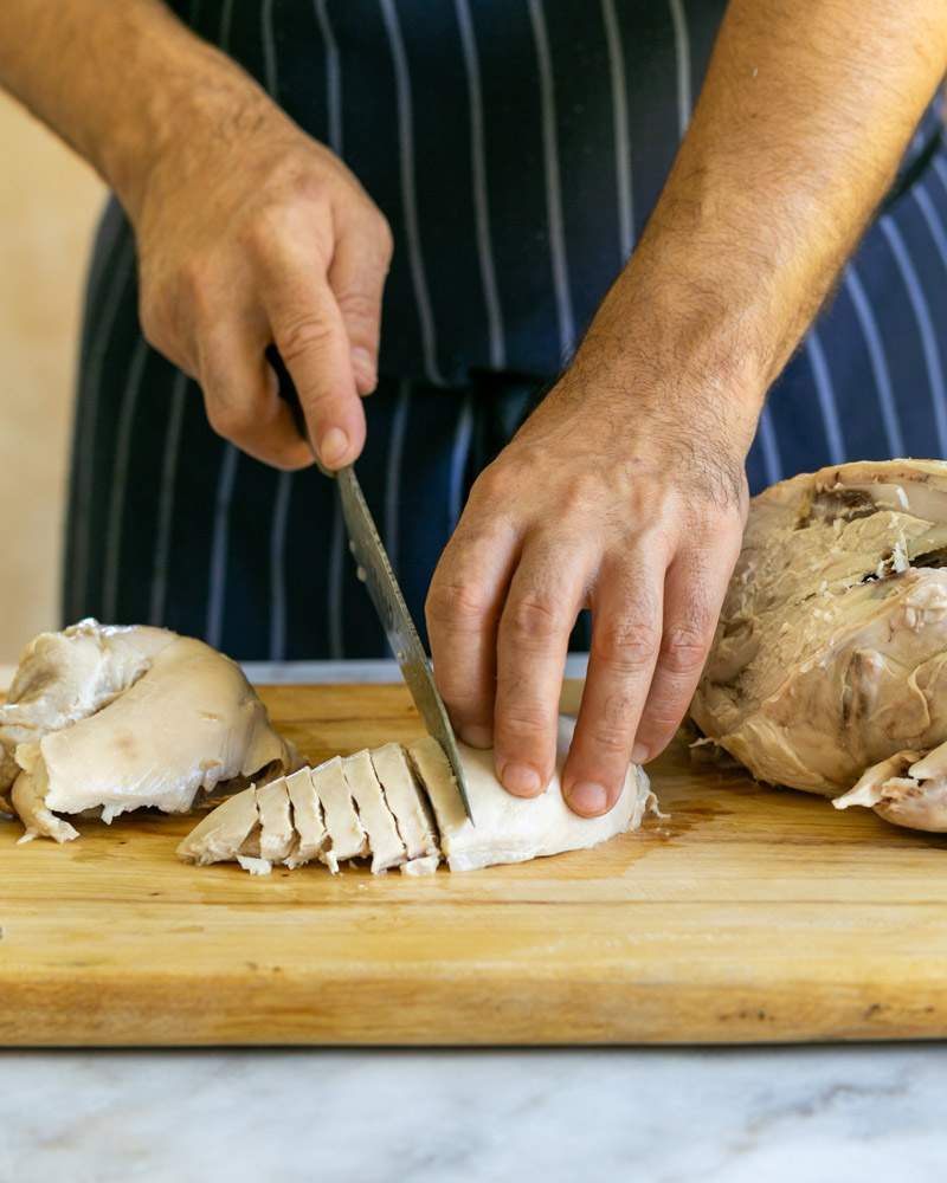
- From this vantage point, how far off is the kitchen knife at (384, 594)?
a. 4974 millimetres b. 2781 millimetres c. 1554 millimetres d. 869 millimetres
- d.
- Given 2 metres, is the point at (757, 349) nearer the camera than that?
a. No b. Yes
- b.
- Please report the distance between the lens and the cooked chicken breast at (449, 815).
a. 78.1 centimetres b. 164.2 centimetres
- a.
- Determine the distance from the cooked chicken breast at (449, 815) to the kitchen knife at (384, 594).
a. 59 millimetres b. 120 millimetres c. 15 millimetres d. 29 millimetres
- b.
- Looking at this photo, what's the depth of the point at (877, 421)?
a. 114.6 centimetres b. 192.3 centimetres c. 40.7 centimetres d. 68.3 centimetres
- a.
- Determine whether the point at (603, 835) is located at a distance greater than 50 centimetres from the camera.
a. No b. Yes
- b.
